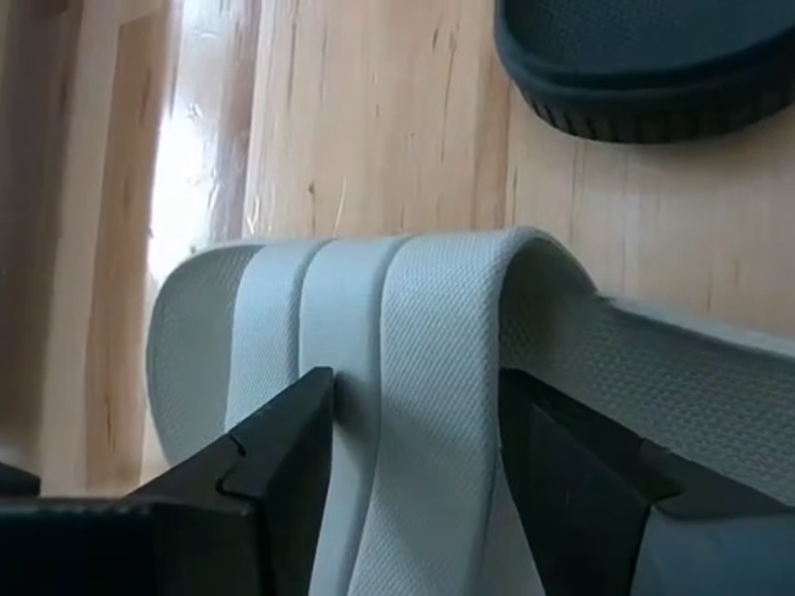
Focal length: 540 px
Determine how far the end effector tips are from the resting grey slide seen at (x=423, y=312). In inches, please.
roughly 0.8 inches
